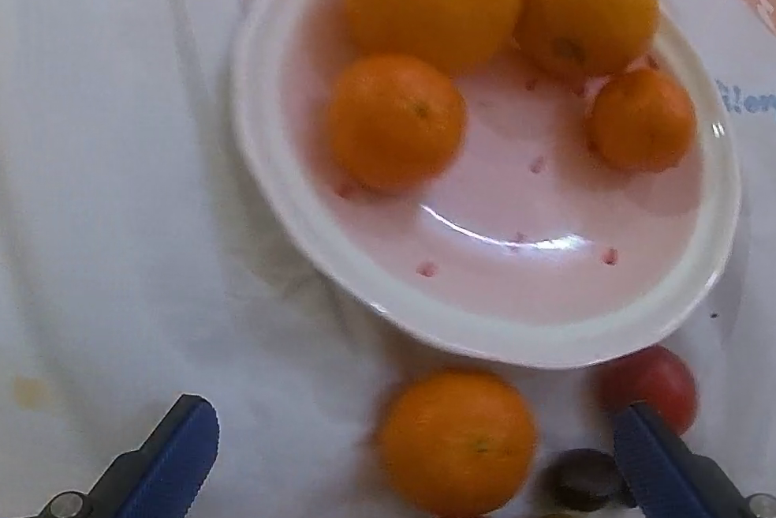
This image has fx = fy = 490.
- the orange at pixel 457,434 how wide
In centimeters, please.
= 4.4
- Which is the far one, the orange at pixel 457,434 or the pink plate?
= pink plate
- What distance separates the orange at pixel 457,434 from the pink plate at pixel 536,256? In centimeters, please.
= 7.5
